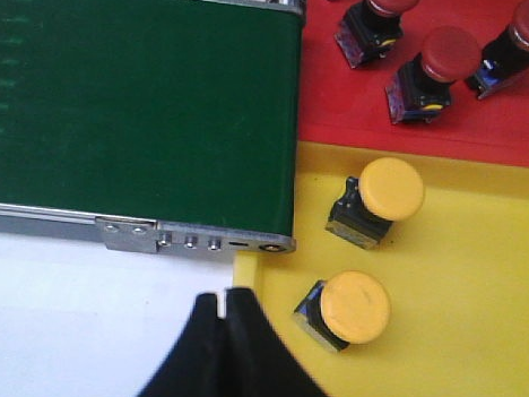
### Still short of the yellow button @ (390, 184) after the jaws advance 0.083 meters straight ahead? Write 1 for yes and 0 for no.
1

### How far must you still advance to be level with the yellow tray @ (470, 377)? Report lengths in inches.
The fingertips would draw even with the yellow tray @ (470, 377) after a forward move of 7.8 inches.

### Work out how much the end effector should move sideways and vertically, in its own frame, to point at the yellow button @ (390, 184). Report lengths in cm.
The in-plane displacement from the gripper axis to the yellow button @ (390, 184) amounts to 9.3 centimeters right and 4.3 centimeters down.

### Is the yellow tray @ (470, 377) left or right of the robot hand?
To grasp the yellow tray @ (470, 377), the jaws have to slide right.

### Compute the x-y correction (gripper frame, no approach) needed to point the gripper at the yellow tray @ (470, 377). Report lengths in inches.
To center the yellow tray @ (470, 377) on the tool axis, the gripper moves 6.2 inches right and 6.8 inches down.

